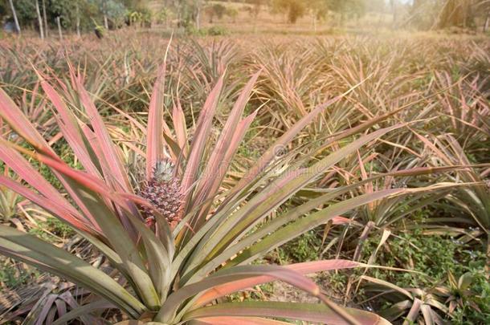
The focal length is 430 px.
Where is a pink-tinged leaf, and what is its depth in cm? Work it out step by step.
Location: (229, 278)
Edges: (163, 303), (312, 281)
Size in pixels = √((312 − 163)² + (303 − 281)²) = 151 px
True size ≈ 31.0 cm
Distance from the camera = focal length × true size / size in pixels = 430 × 31.0 / 151 = 88.3 cm
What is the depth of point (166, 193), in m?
1.069
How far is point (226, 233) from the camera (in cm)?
111.6
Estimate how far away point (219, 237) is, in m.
1.094
